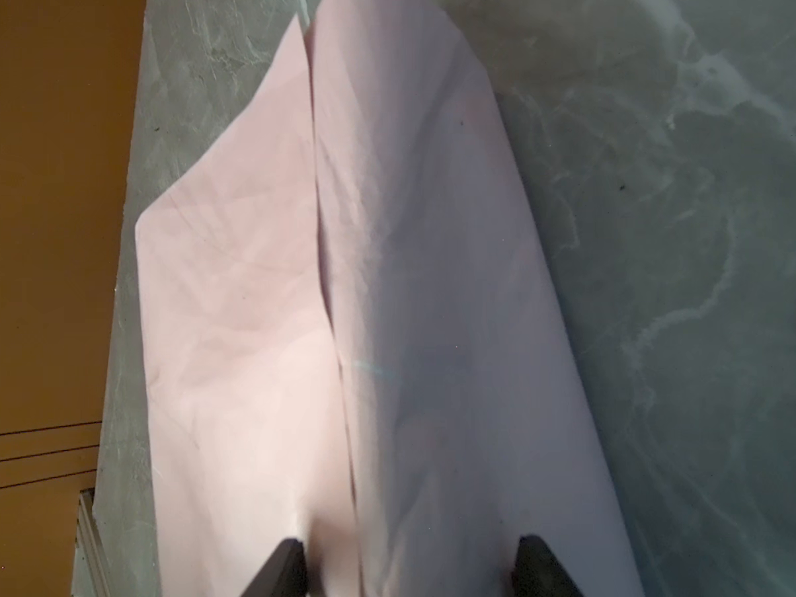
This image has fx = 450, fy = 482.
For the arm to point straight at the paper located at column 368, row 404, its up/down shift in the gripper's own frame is 3.4 centimeters up.
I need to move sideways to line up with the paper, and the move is 0.7 centimeters left.
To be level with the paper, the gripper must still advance 0.6 centimeters.
